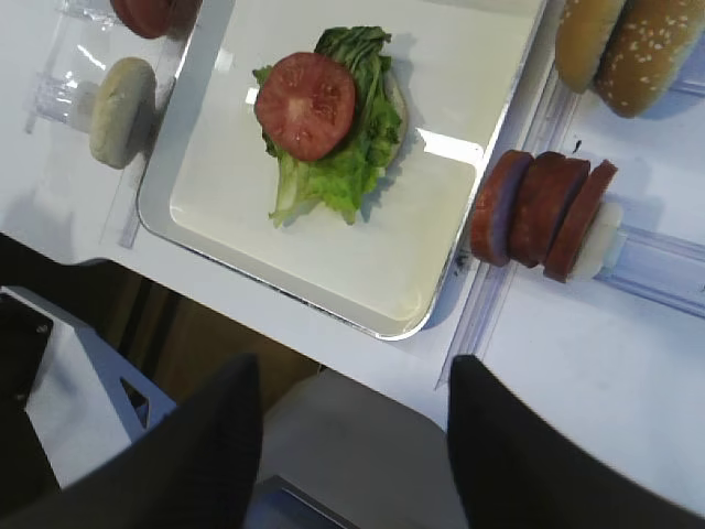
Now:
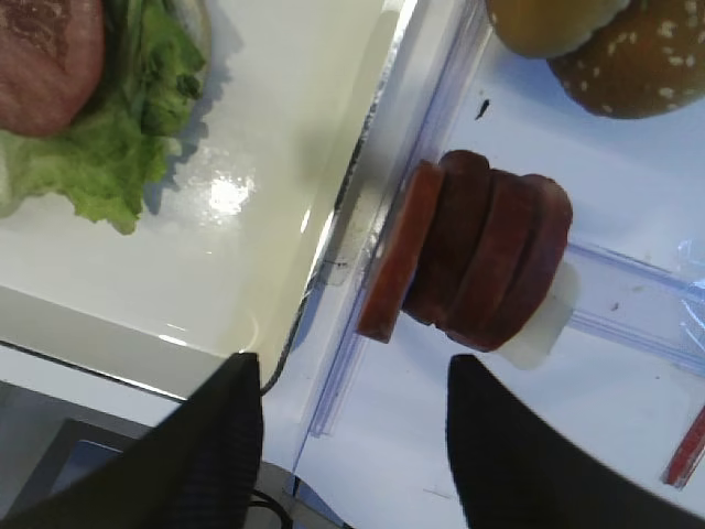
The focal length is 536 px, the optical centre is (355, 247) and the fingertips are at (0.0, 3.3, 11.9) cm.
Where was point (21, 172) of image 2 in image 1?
[303, 187]
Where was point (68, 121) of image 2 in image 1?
[331, 148]
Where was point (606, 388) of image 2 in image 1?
out of view
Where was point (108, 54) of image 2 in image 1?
[354, 118]
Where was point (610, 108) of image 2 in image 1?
[626, 102]
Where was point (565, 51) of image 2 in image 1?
[591, 74]
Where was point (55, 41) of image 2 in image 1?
[332, 112]
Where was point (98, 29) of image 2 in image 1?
[352, 106]
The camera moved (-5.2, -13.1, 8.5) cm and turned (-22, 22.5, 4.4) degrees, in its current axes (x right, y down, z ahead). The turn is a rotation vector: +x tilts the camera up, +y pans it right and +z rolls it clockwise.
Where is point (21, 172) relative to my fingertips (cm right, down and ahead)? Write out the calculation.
In image 1: (303, 187)
Lens distortion: small
With the camera's turn undone = (303, 187) rotated by (22, -22.5, -4.4) degrees = (26, -57)
Parallax in y = -57 - 172 = -229 px
Pixels from centre = -57 - 247 = -304 px
Depth = (focal length * move down - pixels from centre * move ahead) / parallax = (536 * (-13.1) - (-304) * 8.5) / (-229) = (-7021.6 - (-2584)) / (-229) = -4437.6 / (-229) = 19.4 cm
Right of the camera ~ -11.9 cm
Down from the camera ~ -2.7 cm
From the fingertips = (right, down, depth) - fingertips = (-11.9, -2.7, 19.4) - (0.0, 3.3, 11.9) = (-11.9, -6.0, 7.5) cm
Between the fingers? no
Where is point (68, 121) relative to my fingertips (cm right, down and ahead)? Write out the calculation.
In image 1: (331, 148)
Lens distortion: small
With the camera's turn undone = (331, 148) rotated by (22, -22.5, -4.4) degrees = (56, -112)
Parallax in y = -112 - 121 = -233 px
Pixels from centre = -112 - 247 = -359 px
Depth = (focal length * move down - pixels from centre * move ahead) / parallax = (536 * (-13.1) - (-359) * 8.5) / (-233) = (-7021.6 - (-3051.5)) / (-233) = -3970.1 / (-233) = 17.0 cm
Right of the camera = (x - centre x) * depth / focal length = (68 - 355) * 17.0 / 536 = -9.1 cm
Down from the camera = (y - centre y) * depth / focal length = (121 - 247) * 17.0 / 536 = -4.0 cm
From the fingertips = (right, down, depth) - fingertips = (-9.1, -4.0, 17.0) - (0.0, 3.3, 11.9) = (-9.1, -7.3, 5.1) cm
Between the fingers? no
